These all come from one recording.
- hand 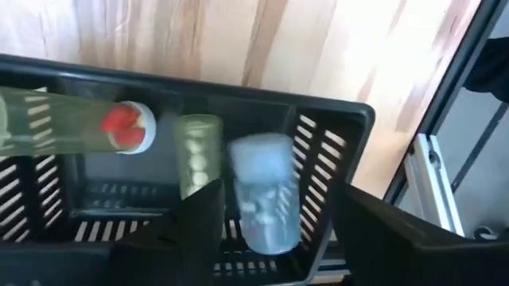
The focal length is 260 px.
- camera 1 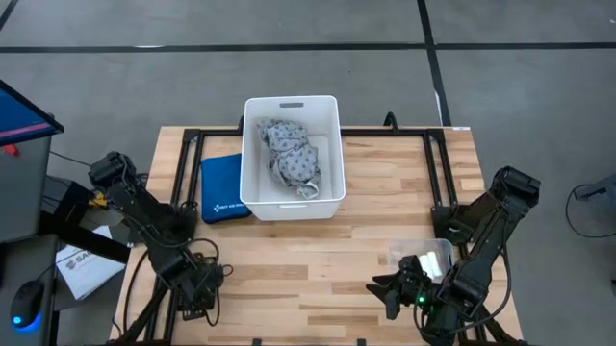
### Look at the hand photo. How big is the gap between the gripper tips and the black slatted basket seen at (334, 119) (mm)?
49 millimeters

